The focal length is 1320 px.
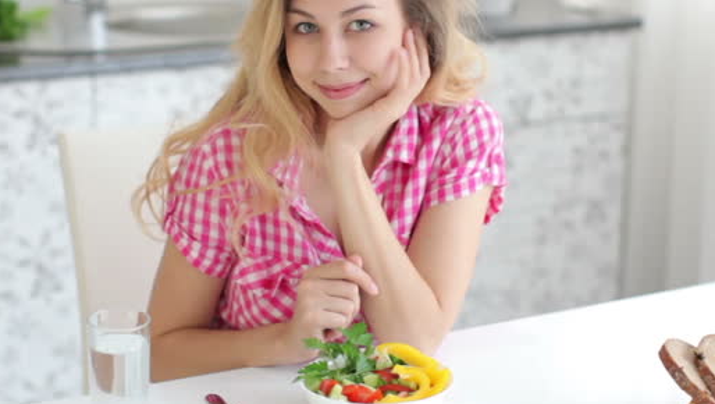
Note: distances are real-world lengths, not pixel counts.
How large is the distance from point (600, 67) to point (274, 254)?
149 cm

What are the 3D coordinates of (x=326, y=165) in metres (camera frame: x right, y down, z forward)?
(-0.04, -0.04, 1.57)

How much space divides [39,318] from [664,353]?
142 cm

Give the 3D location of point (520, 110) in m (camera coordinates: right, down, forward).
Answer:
(0.35, -0.20, 2.83)

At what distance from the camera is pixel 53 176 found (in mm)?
2393

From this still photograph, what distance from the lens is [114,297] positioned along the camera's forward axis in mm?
1741

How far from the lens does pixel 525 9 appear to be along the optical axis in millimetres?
3009

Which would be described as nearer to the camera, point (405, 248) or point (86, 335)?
point (86, 335)

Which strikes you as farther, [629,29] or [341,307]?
[629,29]

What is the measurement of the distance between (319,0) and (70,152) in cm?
42

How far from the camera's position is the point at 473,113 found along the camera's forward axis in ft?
5.53

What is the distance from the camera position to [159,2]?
9.85ft

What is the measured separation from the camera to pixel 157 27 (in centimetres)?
293

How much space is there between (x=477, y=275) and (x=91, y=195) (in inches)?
51.6

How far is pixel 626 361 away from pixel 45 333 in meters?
1.34

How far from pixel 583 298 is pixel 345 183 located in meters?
1.62

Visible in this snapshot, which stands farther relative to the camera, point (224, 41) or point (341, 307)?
point (224, 41)

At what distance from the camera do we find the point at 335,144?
1553 mm

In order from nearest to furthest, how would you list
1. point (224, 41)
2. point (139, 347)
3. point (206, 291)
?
point (139, 347) → point (206, 291) → point (224, 41)

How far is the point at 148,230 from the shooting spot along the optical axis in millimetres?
1758

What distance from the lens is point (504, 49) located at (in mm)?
2770

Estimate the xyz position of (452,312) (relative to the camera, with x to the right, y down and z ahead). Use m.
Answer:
(0.11, 0.13, 1.57)

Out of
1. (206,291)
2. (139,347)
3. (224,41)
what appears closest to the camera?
(139,347)
